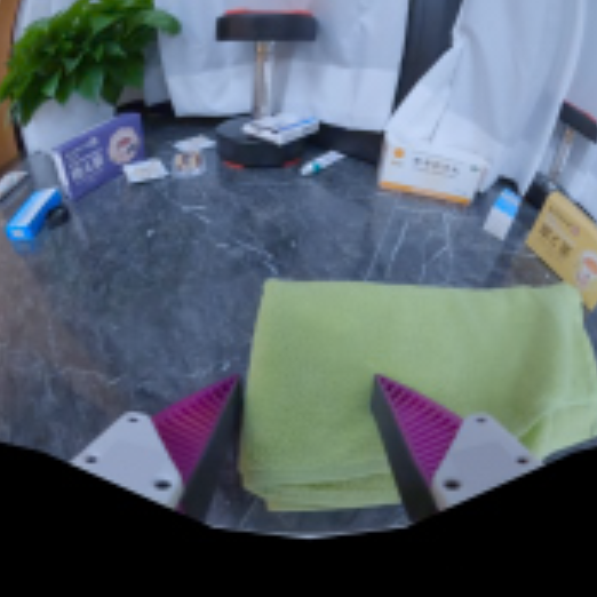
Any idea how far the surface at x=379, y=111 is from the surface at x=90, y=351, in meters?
0.507
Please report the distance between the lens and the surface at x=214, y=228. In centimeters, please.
34.6
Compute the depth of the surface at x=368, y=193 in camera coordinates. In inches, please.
16.5
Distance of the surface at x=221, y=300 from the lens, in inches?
10.8
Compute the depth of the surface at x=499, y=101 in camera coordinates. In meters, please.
0.311
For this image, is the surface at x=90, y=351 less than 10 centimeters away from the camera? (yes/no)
no
